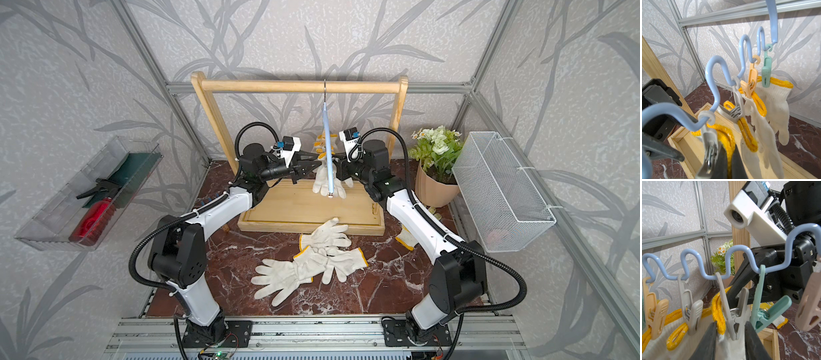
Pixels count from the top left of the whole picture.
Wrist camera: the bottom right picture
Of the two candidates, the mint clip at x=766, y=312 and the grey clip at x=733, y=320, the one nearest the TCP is the grey clip.
